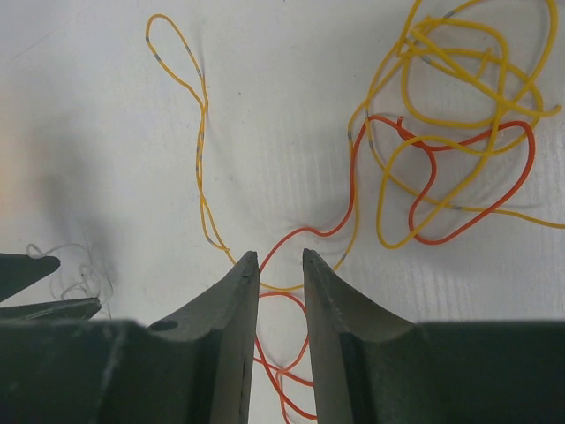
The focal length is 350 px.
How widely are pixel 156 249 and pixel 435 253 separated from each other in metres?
0.20

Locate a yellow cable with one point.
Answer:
(459, 74)

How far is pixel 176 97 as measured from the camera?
0.715ft

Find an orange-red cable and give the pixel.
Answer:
(500, 203)

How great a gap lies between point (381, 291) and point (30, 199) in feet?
1.23

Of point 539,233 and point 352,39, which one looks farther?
point 352,39

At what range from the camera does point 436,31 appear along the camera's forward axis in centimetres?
13.5

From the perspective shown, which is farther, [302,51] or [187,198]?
[187,198]

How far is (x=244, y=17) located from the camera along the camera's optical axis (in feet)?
0.59

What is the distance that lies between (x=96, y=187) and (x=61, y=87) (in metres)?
0.09

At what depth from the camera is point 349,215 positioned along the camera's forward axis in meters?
0.17

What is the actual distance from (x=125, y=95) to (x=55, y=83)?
9.5 centimetres

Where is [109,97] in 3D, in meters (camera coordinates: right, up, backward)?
(-0.130, 0.089, -0.254)

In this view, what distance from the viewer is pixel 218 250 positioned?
0.755 ft

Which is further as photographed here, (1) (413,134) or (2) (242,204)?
(2) (242,204)

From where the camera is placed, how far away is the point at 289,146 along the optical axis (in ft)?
0.60

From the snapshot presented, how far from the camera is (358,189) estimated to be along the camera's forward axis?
0.17 metres

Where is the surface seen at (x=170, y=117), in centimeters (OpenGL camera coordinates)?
(-7.4, 6.5, -22.5)

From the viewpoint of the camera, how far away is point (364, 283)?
17.9 cm
